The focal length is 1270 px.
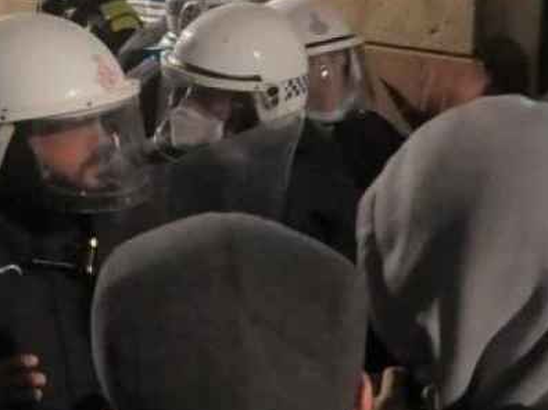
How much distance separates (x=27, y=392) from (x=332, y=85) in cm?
257

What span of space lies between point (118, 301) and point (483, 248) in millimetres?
645

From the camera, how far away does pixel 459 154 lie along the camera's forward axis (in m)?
1.90

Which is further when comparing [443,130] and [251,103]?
[251,103]

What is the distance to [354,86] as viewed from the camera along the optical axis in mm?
4823

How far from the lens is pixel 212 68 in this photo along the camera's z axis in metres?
3.97

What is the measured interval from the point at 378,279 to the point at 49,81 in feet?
4.27

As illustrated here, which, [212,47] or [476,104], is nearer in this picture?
[476,104]

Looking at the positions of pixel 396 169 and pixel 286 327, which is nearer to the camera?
pixel 286 327

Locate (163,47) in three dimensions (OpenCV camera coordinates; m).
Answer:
(-0.48, -0.68, 5.44)

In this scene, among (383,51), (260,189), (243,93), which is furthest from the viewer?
(383,51)

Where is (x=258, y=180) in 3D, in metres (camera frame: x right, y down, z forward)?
(-0.04, -0.06, 3.23)

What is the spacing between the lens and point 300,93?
13.5 ft

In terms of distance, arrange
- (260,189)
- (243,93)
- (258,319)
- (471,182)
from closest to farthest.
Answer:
(258,319) < (471,182) < (260,189) < (243,93)

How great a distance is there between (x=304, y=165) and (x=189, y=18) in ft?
6.83

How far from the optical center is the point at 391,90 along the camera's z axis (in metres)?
6.58

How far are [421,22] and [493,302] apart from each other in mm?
4646

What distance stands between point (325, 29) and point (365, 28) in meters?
2.01

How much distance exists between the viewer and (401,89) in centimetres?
649

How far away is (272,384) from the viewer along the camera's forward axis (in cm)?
135

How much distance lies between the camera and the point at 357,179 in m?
4.34

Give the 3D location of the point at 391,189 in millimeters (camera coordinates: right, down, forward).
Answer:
(183, -25, 2024)

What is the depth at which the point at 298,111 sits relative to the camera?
4.08m
